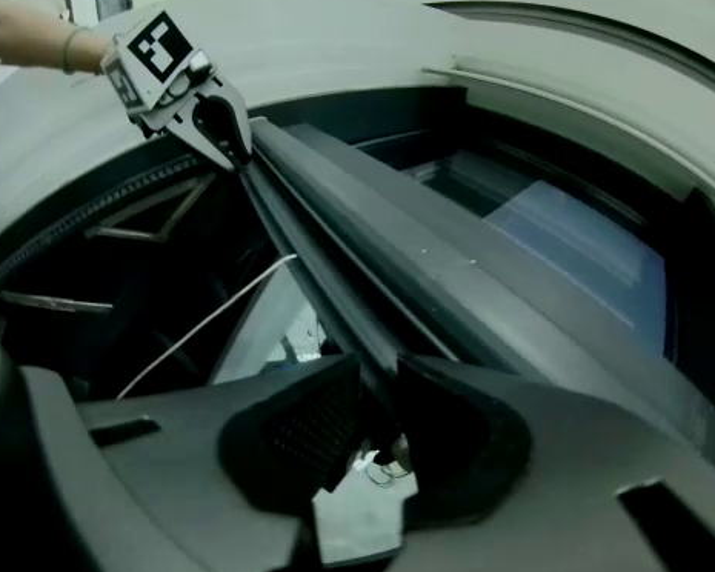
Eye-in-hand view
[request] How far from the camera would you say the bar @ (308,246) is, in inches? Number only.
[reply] 5.9
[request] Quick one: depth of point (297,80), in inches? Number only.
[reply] 14.3
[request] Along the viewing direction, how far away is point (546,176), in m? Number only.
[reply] 0.488
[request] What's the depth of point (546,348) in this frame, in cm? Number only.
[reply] 9.2
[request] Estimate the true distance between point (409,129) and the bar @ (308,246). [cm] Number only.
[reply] 62.0
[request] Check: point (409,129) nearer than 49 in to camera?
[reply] yep
